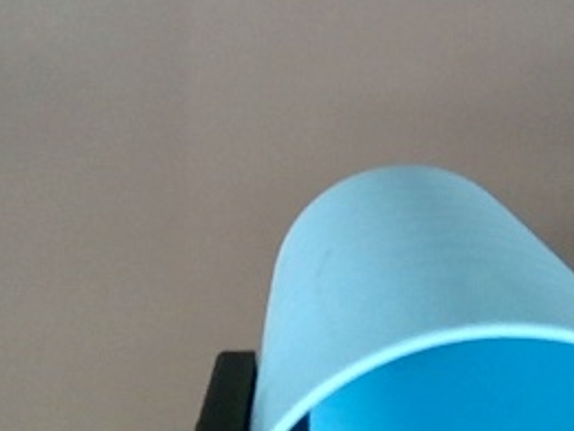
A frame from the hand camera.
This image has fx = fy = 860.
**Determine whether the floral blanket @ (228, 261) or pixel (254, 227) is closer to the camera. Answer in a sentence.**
There isn't a floral blanket in this view.

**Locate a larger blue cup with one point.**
(484, 388)

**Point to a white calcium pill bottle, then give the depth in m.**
I can't spot any white calcium pill bottle.

